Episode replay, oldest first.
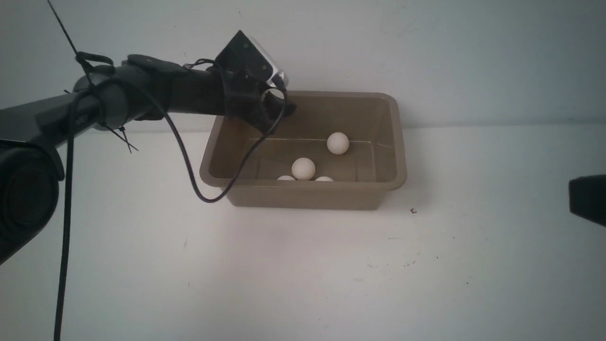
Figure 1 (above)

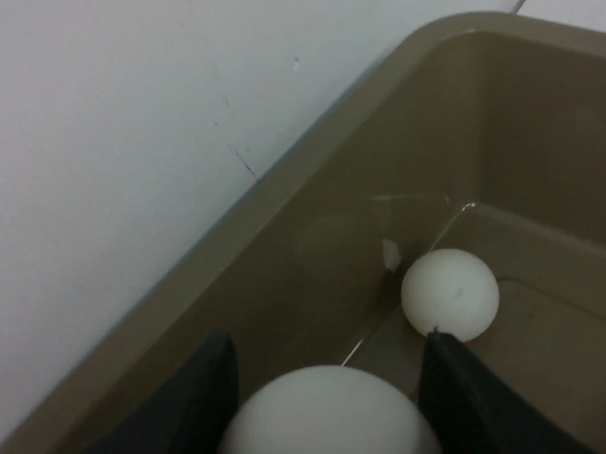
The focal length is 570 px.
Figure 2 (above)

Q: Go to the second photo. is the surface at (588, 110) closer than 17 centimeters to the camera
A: No
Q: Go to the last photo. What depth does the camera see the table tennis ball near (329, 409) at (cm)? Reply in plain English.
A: 9.0 centimeters from the camera.
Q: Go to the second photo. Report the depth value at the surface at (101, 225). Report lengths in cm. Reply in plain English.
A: 16.7 centimeters from the camera.
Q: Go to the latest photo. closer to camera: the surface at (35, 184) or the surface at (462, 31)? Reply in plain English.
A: The surface at (35, 184) is closer.
